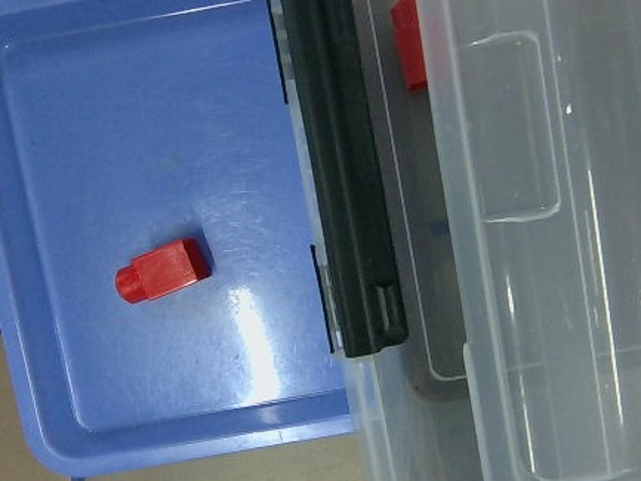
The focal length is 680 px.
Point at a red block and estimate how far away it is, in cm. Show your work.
Location: (172, 267)
Edges: (117, 289), (203, 254)
Size in the image = sqrt((203 - 117)**2 + (289 - 254)**2) = 93 px
Actual size ~ 6.3 cm
Distance = focal length * actual size / size in the image = 680 * 6.3 / 93 = 46.1 cm
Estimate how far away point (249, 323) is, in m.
0.499
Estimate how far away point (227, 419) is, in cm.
49.7
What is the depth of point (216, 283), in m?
0.497
